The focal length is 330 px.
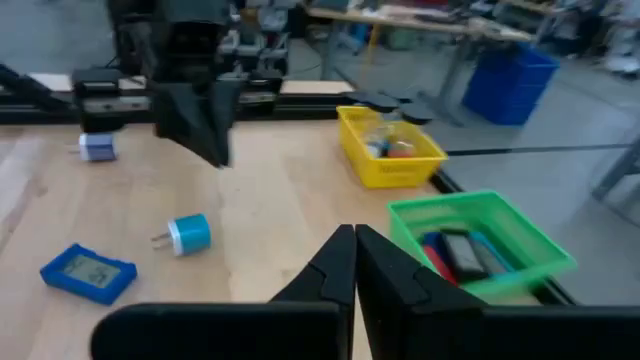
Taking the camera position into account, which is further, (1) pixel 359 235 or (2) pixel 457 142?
(2) pixel 457 142

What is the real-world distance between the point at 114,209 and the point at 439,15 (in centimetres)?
255.5

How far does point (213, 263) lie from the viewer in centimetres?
31.2

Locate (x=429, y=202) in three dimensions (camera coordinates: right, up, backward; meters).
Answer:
(0.116, -0.021, -0.350)

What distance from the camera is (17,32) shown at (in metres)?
2.607

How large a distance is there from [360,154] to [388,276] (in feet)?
1.222

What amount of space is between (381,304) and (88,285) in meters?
0.281

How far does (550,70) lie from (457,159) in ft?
3.769

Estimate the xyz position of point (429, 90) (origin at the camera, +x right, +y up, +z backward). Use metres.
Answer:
(1.034, 0.892, -3.120)

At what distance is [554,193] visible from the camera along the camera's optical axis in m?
2.060

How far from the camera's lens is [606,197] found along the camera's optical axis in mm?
2099

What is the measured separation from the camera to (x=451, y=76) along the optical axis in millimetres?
2764

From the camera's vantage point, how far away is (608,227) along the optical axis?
1.845 m

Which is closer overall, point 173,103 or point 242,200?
point 173,103

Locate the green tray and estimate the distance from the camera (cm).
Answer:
[480, 240], 36.6 cm

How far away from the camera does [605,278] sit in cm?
152.1

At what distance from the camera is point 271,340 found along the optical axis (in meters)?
0.036

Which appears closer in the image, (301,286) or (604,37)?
(301,286)
